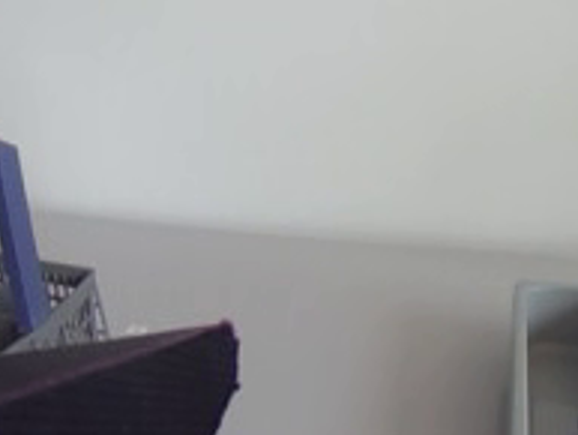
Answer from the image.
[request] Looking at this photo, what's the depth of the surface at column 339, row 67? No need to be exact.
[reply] 0.76 metres
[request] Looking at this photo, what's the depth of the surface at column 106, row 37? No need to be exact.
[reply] 0.81 metres
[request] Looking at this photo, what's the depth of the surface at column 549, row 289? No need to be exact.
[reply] 0.53 metres
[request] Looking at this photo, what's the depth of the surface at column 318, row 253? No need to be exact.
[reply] 0.76 metres
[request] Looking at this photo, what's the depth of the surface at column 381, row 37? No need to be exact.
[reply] 0.74 metres
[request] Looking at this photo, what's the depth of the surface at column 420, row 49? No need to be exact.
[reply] 0.73 metres
